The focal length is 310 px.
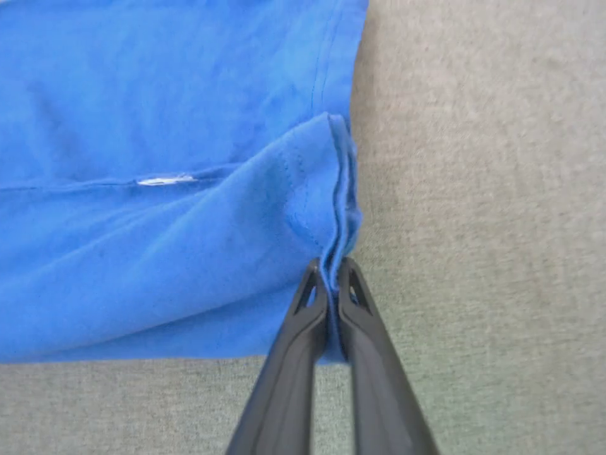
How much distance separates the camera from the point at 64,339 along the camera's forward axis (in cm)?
13.1

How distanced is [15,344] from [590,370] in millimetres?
243

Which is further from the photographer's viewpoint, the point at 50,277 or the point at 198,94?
the point at 198,94

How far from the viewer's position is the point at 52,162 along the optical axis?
161 millimetres

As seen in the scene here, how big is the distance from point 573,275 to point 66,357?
231 mm

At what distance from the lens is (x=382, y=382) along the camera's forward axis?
0.059 meters

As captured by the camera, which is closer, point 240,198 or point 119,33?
point 240,198

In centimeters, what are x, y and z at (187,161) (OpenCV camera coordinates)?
(-5.5, -3.2, 15.6)

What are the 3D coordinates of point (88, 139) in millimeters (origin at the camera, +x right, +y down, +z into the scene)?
(-108, -44, 165)

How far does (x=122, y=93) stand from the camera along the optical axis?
171 millimetres

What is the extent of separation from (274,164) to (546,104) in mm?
151

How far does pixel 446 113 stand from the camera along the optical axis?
153 millimetres

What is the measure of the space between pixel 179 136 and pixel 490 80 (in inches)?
6.52

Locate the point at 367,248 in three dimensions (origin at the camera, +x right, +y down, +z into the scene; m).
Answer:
(0.029, 0.010, 0.140)

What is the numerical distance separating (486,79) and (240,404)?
0.202 m

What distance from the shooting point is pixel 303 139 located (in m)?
0.107

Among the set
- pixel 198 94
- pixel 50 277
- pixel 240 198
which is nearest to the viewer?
pixel 240 198

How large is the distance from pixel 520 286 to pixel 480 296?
0.75 inches

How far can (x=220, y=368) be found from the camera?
14.0 cm

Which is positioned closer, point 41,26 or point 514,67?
point 514,67

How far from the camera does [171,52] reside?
6.94 inches

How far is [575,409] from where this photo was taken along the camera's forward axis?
0.386 ft

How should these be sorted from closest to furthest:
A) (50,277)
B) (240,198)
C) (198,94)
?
(240,198) → (50,277) → (198,94)
